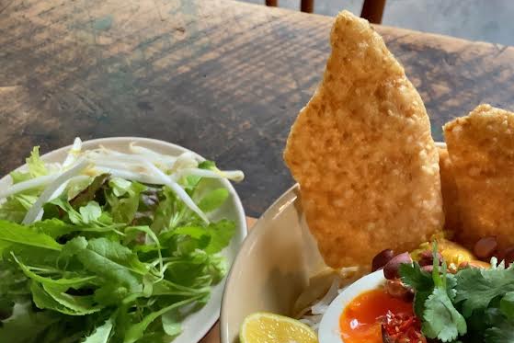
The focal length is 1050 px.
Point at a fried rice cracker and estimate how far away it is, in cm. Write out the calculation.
Position in the image: (365, 153)
Opposite edges: (352, 15), (369, 263)
Span in pixels = sqrt((369 - 352)^2 + (263 - 15)^2) = 249 px
True span: about 11.1 cm
Depth = focal length * true span / span in pixels = 1050 * 11.1 / 249 = 46.8 cm
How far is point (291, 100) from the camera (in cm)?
62.6
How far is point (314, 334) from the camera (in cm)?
46.0
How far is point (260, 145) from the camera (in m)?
0.606
